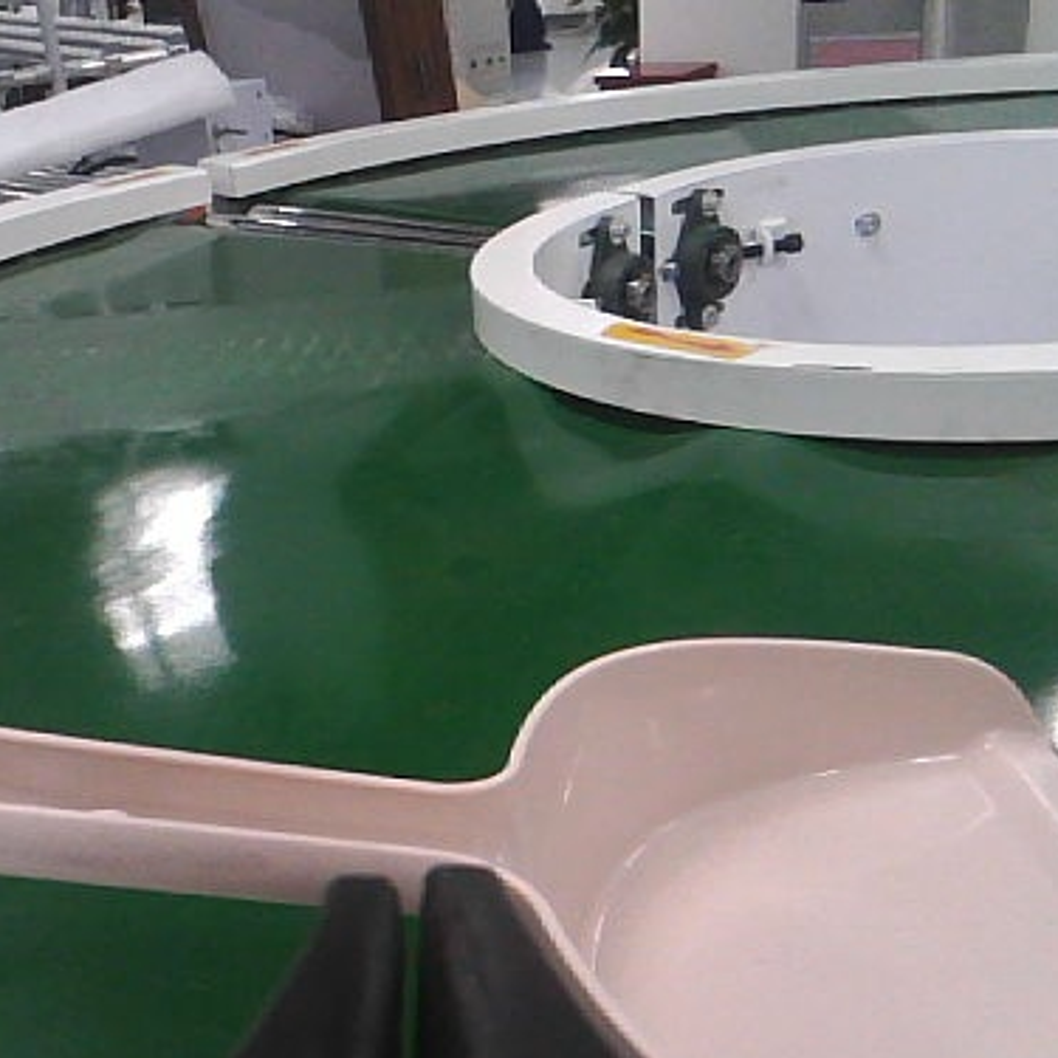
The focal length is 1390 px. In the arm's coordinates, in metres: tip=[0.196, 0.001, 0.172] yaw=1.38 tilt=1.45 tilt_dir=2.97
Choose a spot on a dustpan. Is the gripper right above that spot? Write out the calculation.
Dustpan: at (867, 935)
Going straight down, the gripper lands: below the image
Error right in the image: about 0.096 m
Error up in the image: about 0.165 m
Image right, in the arm's axes = (cos(yaw), sin(yaw)) = (cos(1.38), sin(1.38)) = (0.190, 0.982)
Image up, in the arm's axes = (-sin(yaw), cos(yaw)) = (-0.982, 0.190)
Move = error right * image right + error up * image up = 0.096 * (0.190, 0.982) + 0.165 * (-0.982, 0.190) = (-0.144, 0.126) m
Target = tip + move = (0.196, 0.001) + (-0.144, 0.126) = (0.052, 0.127) m
Length of the move = sqrt((-0.144)^2 + 0.126^2) = 0.191 m
Lined up (within 0.02 m)? 0.191 >= 0.02, so no
